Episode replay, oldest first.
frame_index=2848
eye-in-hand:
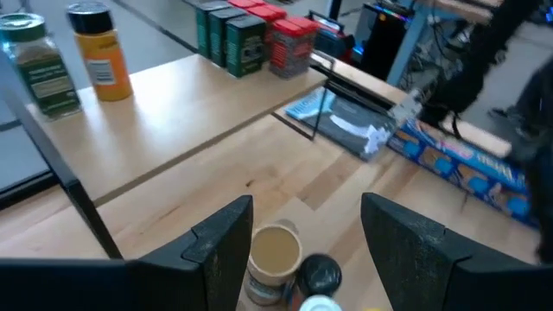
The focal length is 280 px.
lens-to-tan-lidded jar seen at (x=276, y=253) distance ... 288 millimeters
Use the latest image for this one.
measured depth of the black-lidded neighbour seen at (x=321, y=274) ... 282 millimeters
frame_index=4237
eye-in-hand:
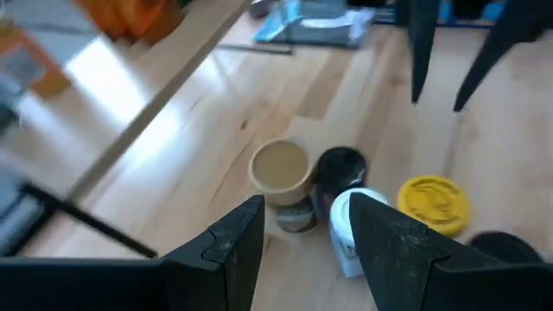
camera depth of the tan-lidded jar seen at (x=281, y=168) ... 246 millimeters
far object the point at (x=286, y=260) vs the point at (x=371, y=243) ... the point at (x=286, y=260)
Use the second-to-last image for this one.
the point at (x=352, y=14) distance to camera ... 3604 millimeters
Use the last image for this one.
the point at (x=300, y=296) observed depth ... 284 millimeters
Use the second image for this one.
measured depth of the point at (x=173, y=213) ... 374 millimeters
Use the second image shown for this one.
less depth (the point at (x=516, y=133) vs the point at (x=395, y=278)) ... the point at (x=395, y=278)
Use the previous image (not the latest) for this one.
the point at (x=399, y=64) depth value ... 2071 millimeters
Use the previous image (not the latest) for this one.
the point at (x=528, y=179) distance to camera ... 303 millimeters
